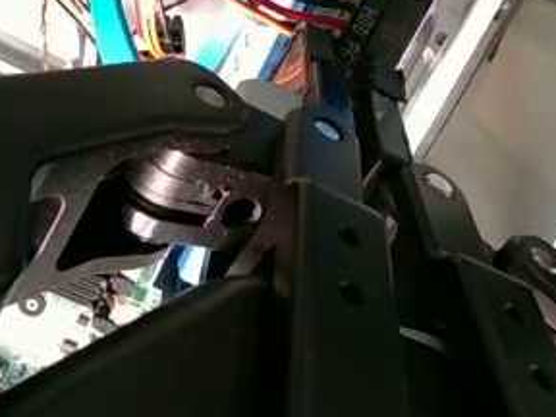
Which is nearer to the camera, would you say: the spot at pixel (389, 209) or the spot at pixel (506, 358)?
the spot at pixel (506, 358)

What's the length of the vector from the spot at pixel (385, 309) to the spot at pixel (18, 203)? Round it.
0.04 m

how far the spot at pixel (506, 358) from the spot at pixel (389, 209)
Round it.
0.04 m

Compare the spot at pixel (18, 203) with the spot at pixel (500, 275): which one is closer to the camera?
the spot at pixel (18, 203)

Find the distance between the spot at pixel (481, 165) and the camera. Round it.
0.28 m

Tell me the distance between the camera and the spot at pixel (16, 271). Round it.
0.07 m

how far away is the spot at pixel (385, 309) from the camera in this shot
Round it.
0.09 m

